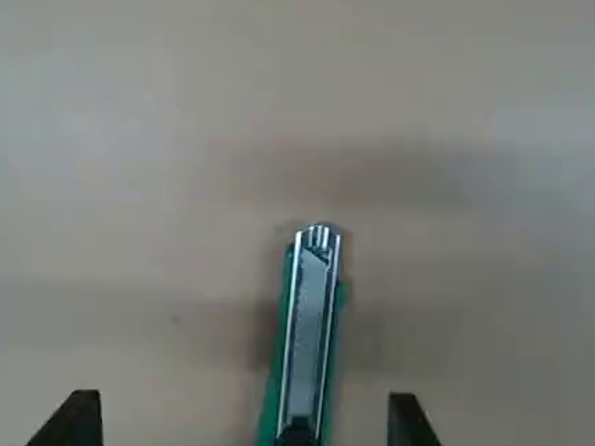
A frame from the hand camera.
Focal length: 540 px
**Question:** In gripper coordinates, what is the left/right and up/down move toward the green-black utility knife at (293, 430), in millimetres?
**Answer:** 15 millimetres to the right / 56 millimetres down

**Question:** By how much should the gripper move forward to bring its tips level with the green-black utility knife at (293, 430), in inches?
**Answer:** ~3.6 inches

